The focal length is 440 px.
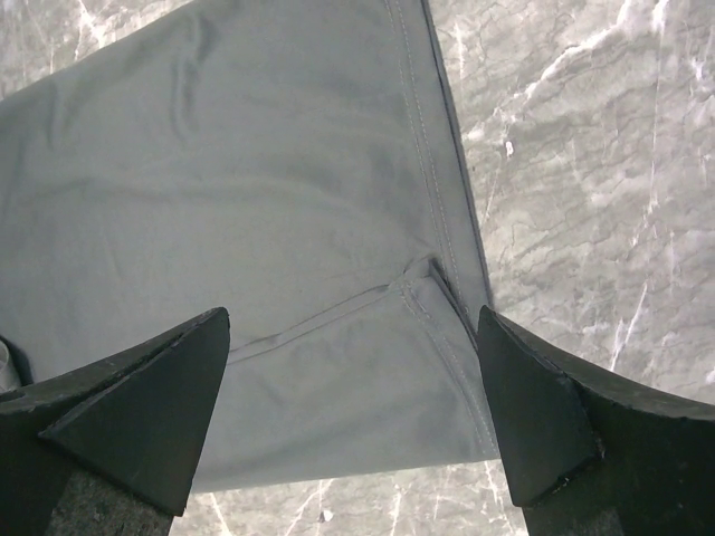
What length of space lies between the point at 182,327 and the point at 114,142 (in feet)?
0.853

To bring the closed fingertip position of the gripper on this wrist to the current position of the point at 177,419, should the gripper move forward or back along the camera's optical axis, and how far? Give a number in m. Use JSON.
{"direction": "back", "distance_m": 0.040}

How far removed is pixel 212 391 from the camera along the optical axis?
13.4 centimetres

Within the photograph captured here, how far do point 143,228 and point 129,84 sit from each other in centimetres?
10.2

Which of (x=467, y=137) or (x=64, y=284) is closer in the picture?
(x=467, y=137)

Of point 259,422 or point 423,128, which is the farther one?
point 259,422

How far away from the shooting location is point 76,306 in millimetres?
347

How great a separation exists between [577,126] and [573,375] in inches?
7.11

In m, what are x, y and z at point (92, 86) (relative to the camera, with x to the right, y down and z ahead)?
(-0.201, -0.131, 0.319)

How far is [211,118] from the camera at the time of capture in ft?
0.956

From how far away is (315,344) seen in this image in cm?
28.6

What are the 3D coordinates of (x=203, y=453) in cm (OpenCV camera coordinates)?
(-12.0, 14.0, 32.3)

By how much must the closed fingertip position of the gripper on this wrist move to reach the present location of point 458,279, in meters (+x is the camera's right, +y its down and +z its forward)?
(0.059, -0.010, 0.104)

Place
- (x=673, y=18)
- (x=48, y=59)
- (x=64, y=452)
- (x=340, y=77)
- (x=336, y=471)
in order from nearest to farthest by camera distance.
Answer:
1. (x=64, y=452)
2. (x=673, y=18)
3. (x=340, y=77)
4. (x=336, y=471)
5. (x=48, y=59)

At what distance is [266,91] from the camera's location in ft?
0.909

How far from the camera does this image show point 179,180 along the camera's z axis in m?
0.304

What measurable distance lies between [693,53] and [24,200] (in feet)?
1.510

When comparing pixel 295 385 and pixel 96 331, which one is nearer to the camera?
pixel 295 385

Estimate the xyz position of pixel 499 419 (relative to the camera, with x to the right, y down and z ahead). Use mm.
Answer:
(38, 43, 123)

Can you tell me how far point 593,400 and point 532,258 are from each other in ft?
0.578

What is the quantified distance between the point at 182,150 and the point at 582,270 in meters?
0.264

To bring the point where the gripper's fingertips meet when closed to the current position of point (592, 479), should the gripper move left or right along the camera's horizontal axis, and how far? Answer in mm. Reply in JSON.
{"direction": "right", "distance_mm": 43}

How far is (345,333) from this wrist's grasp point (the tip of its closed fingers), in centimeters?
13.2

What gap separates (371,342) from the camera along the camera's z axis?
0.897 feet

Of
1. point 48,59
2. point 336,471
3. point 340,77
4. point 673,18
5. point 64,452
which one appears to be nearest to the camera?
point 64,452

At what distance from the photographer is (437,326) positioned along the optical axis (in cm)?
26.0

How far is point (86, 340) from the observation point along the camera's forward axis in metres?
0.348
